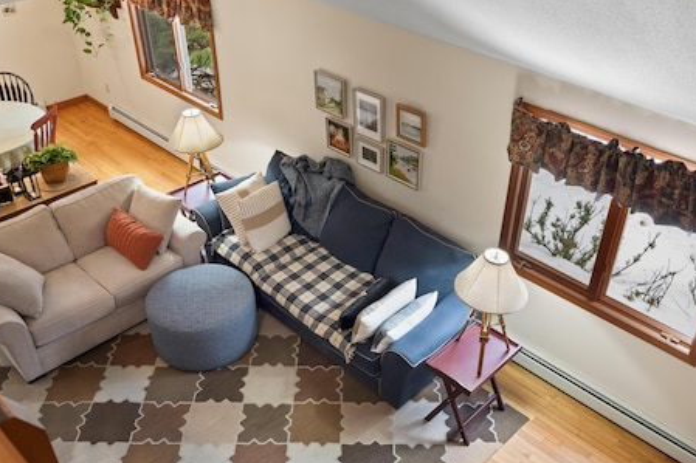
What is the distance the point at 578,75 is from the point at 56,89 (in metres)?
7.11

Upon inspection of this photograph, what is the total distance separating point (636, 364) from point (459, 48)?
2.21m

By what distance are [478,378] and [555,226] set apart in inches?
42.3

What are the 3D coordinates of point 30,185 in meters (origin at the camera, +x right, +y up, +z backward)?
(-2.83, 0.41, -6.23)

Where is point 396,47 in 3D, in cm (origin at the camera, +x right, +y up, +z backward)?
(32, 123, -457)

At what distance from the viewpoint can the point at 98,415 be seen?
4445 millimetres

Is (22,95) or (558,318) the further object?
(22,95)

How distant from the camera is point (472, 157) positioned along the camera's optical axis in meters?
4.40

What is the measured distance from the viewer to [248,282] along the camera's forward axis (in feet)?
16.3

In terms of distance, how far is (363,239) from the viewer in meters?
4.99

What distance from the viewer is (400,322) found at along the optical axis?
13.8 feet

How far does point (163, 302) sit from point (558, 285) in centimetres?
266

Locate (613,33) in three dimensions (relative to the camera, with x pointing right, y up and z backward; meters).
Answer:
(0.73, 0.54, -1.85)

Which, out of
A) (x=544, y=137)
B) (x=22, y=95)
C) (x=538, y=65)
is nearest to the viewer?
(x=538, y=65)

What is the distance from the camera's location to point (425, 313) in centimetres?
437

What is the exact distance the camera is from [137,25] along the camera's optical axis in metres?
7.00

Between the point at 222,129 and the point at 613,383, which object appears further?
the point at 222,129

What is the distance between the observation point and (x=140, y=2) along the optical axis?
21.3 feet

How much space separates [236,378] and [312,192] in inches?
61.2

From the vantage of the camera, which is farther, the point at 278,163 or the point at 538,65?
the point at 278,163

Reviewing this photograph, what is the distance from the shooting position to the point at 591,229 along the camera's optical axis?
4053 millimetres

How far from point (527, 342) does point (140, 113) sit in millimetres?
5041

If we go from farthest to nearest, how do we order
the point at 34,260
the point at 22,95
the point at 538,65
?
the point at 22,95 → the point at 34,260 → the point at 538,65
